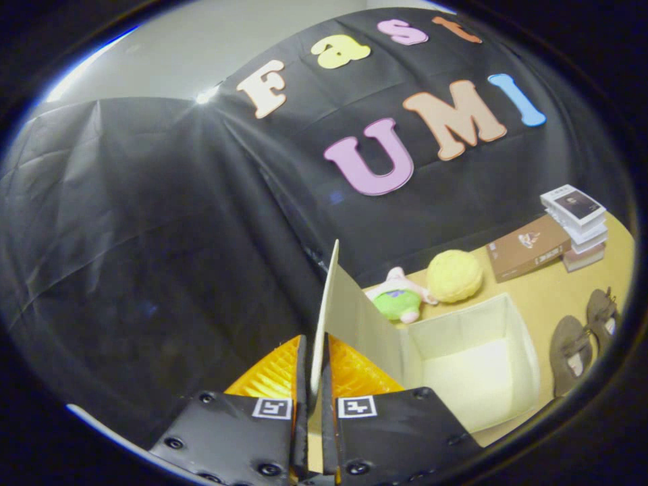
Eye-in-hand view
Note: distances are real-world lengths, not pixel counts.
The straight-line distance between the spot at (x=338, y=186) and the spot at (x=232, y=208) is 454 millimetres.
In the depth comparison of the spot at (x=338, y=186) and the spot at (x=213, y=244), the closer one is the spot at (x=213, y=244).
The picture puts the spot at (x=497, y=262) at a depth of 499 millimetres.
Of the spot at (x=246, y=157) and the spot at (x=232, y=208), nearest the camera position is the spot at (x=232, y=208).
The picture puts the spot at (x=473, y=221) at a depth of 789 millimetres.
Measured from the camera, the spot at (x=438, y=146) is 704 millimetres away.
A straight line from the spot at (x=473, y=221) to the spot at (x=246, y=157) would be 1045 millimetres long.
